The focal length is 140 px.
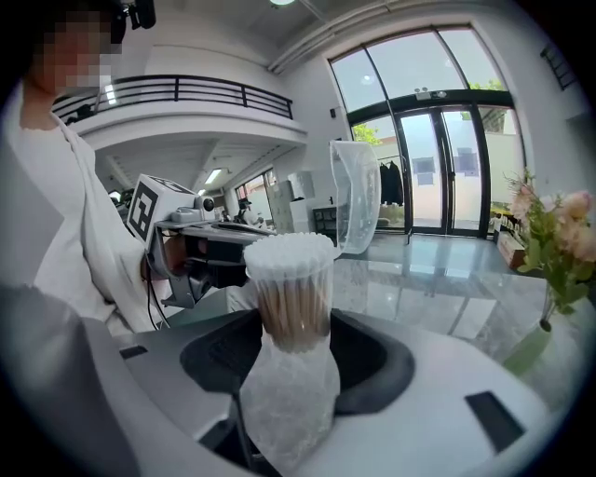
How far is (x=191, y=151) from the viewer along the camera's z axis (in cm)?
225.2

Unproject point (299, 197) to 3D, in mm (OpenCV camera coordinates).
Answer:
(51, -1112, 3315)

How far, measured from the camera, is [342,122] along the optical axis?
2.25m

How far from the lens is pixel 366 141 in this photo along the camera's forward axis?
235.8cm

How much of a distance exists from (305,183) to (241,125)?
71.41 inches

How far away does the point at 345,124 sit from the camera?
224.6 cm

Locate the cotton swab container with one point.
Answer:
[290, 299]

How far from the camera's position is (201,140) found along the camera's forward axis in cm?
201.4

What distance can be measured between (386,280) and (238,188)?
19.888ft

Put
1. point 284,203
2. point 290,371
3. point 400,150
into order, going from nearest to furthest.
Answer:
1. point 290,371
2. point 400,150
3. point 284,203

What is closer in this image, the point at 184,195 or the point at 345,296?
the point at 184,195

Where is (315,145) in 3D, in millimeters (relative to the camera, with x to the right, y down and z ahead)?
(411, -2224, 2833)

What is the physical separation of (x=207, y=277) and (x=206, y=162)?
146.73 inches

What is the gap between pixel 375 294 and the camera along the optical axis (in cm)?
37.6

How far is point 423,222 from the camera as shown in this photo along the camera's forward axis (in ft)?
7.25

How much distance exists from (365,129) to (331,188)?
1.46m

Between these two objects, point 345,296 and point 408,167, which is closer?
point 345,296

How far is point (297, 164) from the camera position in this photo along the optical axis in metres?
3.35
